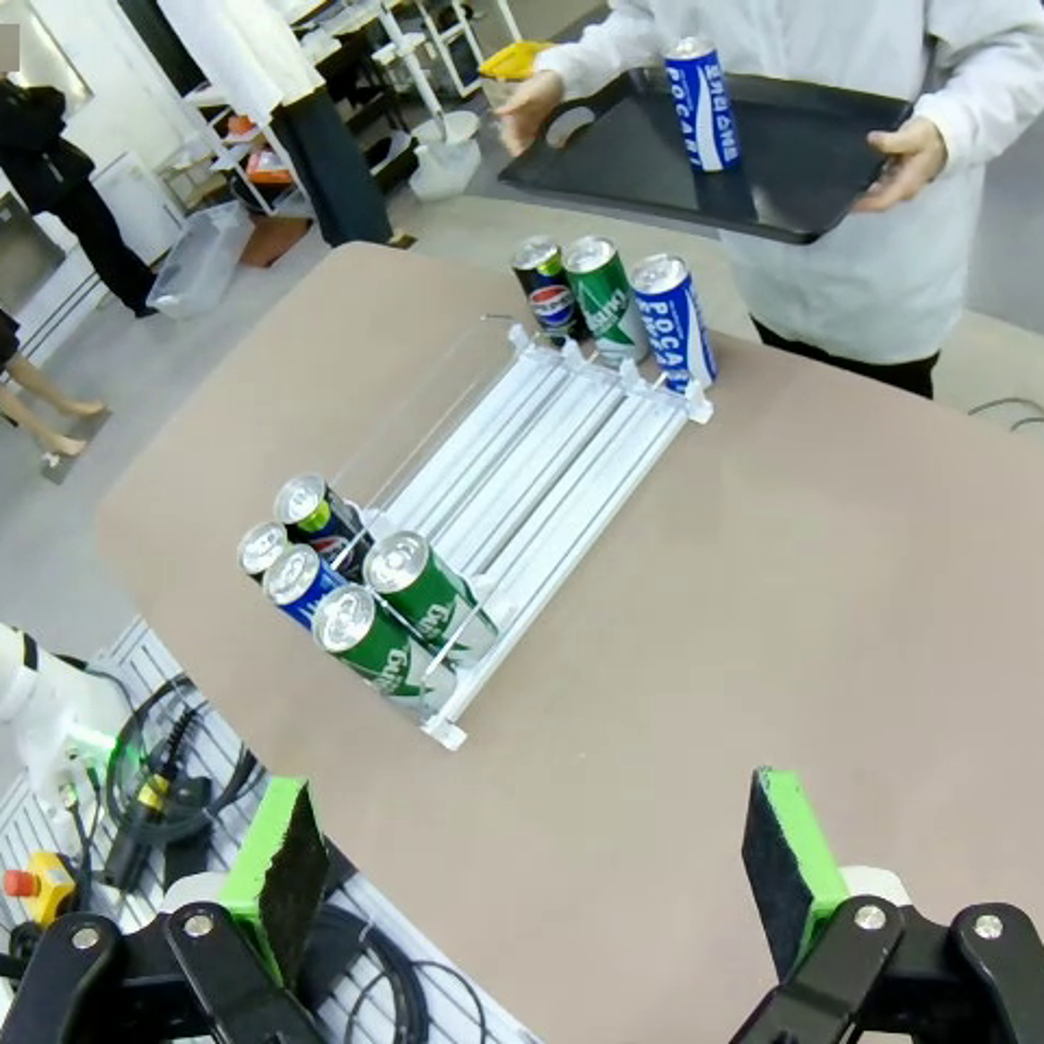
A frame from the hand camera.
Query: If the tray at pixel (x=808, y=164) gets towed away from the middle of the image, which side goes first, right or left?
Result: right
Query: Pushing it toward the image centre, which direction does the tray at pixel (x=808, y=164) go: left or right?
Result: left
